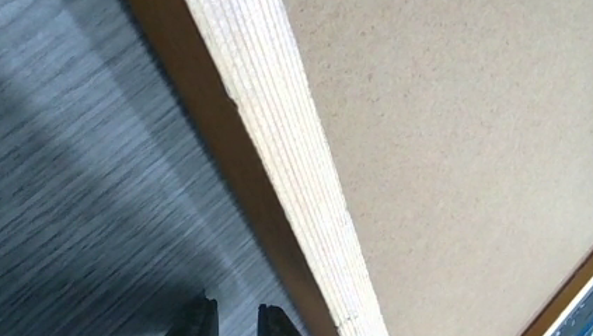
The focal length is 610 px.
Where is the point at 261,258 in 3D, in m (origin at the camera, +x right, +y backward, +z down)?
(-0.009, -0.153, 0.023)

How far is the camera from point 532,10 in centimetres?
19.3

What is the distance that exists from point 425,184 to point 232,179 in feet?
0.276

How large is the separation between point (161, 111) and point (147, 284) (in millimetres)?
40

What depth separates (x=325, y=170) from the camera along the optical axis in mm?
126

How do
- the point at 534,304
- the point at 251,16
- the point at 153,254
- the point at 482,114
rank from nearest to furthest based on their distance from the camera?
the point at 251,16
the point at 153,254
the point at 482,114
the point at 534,304

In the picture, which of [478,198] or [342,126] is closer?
[342,126]

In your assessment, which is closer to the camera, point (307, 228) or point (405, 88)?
point (307, 228)

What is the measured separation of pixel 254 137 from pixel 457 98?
97mm

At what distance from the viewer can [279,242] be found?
0.456ft

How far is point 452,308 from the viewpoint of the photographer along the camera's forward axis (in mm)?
262

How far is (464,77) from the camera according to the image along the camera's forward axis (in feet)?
0.597

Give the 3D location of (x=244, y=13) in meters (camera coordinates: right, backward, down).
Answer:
(-0.008, -0.094, -0.023)

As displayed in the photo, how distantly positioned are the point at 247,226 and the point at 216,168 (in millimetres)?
21

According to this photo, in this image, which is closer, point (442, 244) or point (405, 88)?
point (405, 88)

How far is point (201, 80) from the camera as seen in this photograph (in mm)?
101

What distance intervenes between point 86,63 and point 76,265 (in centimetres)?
3.9

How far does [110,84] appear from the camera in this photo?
101 mm

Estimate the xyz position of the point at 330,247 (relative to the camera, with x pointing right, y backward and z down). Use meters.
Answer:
(0.008, -0.139, 0.018)

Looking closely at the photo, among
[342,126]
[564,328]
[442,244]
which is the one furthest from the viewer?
[564,328]

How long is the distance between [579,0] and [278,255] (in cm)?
13.9

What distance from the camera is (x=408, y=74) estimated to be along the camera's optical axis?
0.162 m

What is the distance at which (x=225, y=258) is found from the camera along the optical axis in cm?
14.2
